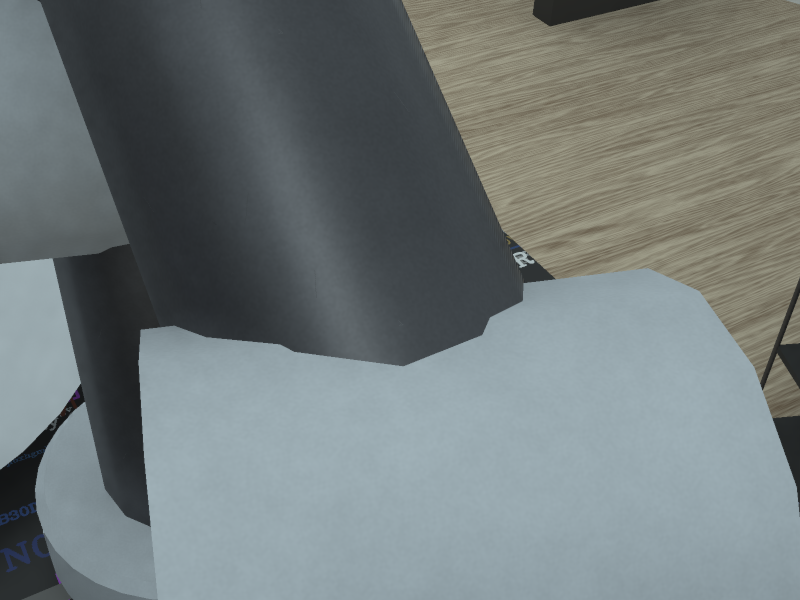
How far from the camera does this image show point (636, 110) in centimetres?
248.2

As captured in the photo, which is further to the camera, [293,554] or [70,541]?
[70,541]

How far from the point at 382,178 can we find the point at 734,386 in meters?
0.07

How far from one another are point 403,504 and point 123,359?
18.5 cm

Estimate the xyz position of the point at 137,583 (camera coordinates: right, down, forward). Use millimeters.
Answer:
(-92, 99, 357)

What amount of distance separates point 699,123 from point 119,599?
2.30 m

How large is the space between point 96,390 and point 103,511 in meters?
0.06

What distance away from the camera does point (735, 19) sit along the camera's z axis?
9.531 ft

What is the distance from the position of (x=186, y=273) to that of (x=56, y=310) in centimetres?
33.6

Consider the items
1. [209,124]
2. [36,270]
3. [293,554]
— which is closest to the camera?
[293,554]

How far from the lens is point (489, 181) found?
2.22 metres

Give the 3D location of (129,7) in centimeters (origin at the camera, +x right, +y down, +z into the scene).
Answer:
(-4.9, -5.3, 18.7)

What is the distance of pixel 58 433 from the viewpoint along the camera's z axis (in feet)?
1.34

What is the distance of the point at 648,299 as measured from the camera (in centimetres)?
18.6

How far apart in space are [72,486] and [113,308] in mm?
113

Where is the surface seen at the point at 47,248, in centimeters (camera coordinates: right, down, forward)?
(-9.7, -1.4, 28.0)

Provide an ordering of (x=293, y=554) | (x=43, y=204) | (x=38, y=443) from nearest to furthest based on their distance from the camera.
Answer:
(x=293, y=554) → (x=43, y=204) → (x=38, y=443)

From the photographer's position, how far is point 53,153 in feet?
0.83

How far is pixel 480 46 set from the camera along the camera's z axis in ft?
8.90

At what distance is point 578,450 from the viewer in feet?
0.53

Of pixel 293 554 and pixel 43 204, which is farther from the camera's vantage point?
pixel 43 204

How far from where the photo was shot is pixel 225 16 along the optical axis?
18.2 centimetres

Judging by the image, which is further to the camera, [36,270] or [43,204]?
[36,270]
